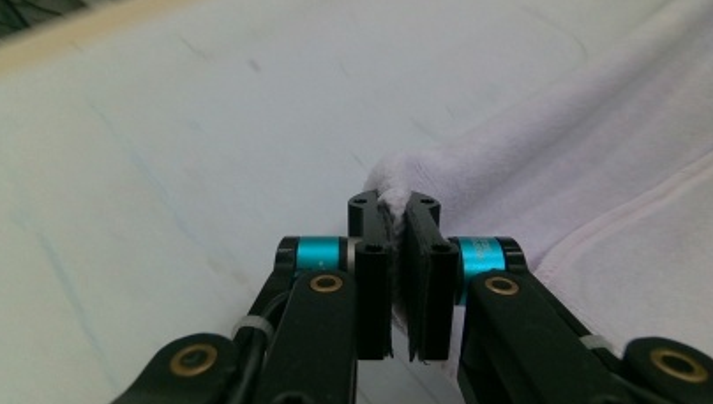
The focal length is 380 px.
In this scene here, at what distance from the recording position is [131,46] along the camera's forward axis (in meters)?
0.253

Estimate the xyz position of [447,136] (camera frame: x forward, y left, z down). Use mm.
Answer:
(213, -50, -36)

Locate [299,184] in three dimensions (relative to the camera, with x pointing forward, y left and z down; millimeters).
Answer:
(195, 29, -9)

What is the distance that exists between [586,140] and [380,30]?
0.152 metres

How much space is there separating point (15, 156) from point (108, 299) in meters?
0.109

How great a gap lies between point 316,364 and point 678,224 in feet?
0.653

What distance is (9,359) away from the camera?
0.486 feet

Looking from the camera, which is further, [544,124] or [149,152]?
[149,152]

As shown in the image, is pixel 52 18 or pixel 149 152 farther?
pixel 52 18

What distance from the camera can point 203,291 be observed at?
0.537ft

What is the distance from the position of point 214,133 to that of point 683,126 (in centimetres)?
25.5

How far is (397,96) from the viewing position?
23.1 centimetres

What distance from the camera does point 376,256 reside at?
0.265 feet

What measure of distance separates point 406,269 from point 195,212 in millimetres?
128

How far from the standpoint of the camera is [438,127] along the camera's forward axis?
0.217 m

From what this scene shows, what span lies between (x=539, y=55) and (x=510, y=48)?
19mm

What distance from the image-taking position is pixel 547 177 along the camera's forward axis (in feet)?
0.598

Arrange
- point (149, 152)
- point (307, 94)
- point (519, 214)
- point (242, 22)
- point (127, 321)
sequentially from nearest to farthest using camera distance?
point (127, 321), point (519, 214), point (149, 152), point (307, 94), point (242, 22)

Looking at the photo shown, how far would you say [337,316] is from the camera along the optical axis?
0.062 meters

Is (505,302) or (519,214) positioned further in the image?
(519,214)

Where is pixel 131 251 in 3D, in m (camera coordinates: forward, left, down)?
(0.174, 0.103, 0.023)

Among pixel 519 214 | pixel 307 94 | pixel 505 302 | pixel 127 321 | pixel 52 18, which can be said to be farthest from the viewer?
pixel 52 18

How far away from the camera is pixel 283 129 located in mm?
215
